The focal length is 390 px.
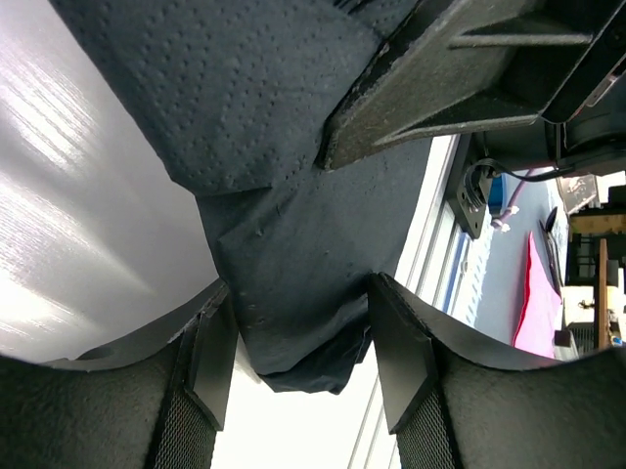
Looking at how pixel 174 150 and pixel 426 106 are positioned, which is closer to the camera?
pixel 174 150

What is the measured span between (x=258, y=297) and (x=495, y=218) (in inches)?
15.53

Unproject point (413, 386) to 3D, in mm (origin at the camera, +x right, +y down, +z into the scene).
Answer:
(25, 37, 94)

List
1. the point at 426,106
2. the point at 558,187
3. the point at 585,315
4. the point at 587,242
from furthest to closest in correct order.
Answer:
1. the point at 587,242
2. the point at 585,315
3. the point at 558,187
4. the point at 426,106

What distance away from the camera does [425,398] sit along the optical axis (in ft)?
0.28

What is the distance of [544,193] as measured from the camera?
26.09 inches

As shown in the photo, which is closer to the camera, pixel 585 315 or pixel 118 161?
pixel 118 161

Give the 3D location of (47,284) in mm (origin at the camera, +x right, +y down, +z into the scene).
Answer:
(-74, 13, 106)

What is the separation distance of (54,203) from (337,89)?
88mm

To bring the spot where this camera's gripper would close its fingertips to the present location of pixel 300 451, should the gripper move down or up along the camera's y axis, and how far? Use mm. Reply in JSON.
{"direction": "down", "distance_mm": 84}

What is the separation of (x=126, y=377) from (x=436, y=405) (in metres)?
0.06

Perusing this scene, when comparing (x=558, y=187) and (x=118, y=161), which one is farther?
(x=558, y=187)

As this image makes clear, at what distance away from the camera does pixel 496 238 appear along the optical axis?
1.417 ft

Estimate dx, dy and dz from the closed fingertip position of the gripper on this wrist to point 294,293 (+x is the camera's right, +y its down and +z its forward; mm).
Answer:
(-3, -1, -30)

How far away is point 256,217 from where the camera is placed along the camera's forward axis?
0.09m

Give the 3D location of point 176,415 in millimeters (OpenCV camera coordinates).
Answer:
(-29, 37, 79)

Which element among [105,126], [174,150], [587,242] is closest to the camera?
[174,150]

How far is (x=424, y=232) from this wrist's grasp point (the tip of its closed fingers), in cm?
17.0

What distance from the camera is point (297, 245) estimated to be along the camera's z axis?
4.02 inches

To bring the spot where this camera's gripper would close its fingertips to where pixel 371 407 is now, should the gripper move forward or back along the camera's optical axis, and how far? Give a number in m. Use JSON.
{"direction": "forward", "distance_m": 0.082}

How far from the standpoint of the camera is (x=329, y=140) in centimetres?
7.7

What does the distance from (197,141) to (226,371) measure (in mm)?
85

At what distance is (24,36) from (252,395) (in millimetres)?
144

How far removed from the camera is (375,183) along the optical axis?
0.366 ft

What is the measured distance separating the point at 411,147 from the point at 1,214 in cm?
11.5

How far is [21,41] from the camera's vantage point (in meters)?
0.10

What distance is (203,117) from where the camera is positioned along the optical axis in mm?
61
